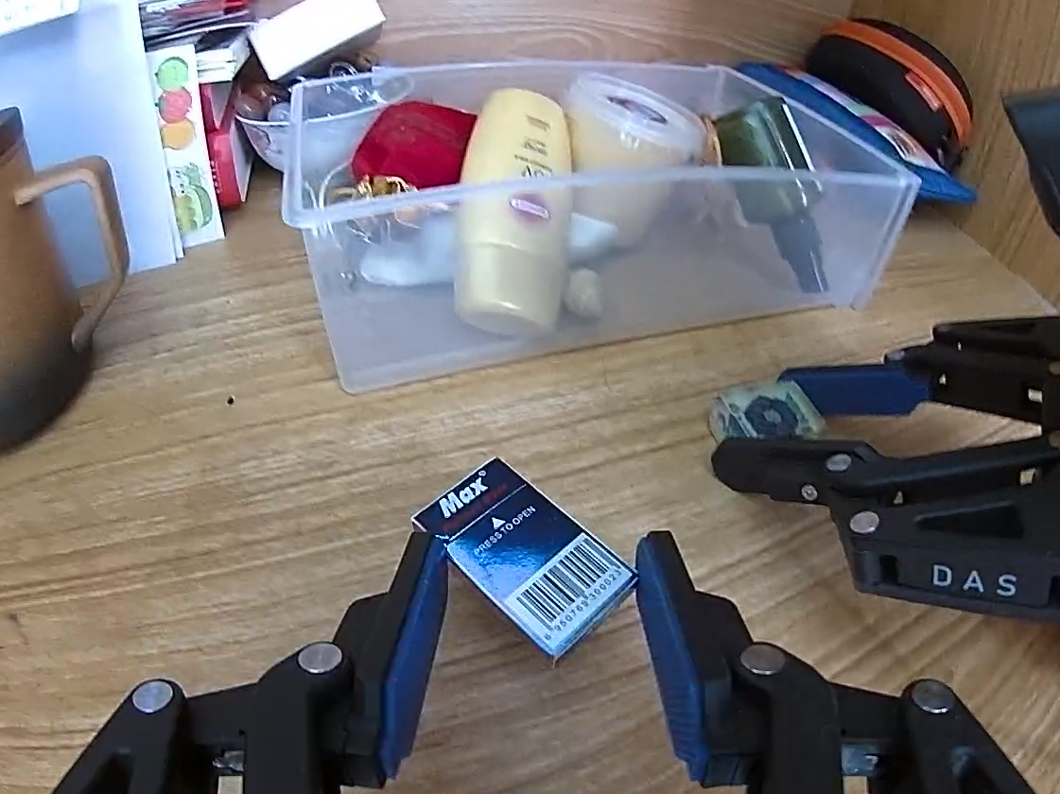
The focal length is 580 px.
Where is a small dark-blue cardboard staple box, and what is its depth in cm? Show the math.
Position in the image: (536, 567)
Edges: (483, 593), (564, 512)
Size in the image = √((564 - 483)² + (593 - 512)²) = 115 px
Physical size ≈ 2.6 cm
Distance from the camera = focal length · physical size / size in the image = 580 · 2.6 / 115 = 13.1 cm
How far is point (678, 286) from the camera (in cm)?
21.3
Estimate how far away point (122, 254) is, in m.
0.167
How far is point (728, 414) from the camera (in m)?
0.189
